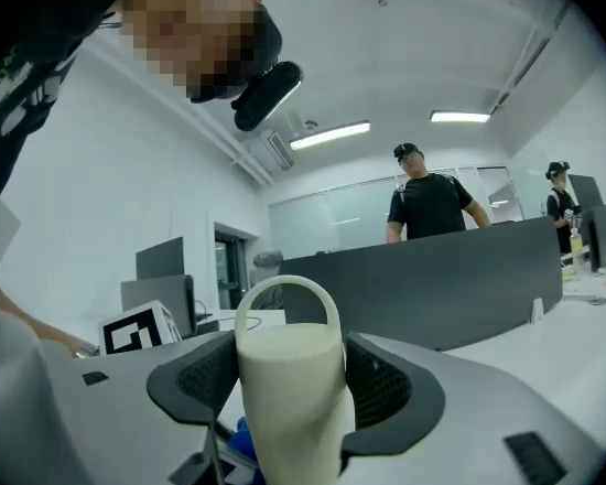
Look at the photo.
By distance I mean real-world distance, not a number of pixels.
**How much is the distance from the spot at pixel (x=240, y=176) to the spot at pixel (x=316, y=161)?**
142.5 centimeters.

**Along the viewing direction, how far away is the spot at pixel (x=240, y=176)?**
281.5 centimeters.

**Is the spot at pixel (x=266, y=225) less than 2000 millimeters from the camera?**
No.

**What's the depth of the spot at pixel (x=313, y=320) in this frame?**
35.3 centimeters.

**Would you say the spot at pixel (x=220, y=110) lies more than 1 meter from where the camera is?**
Yes.

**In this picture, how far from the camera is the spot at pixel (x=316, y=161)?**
296.6 centimeters.

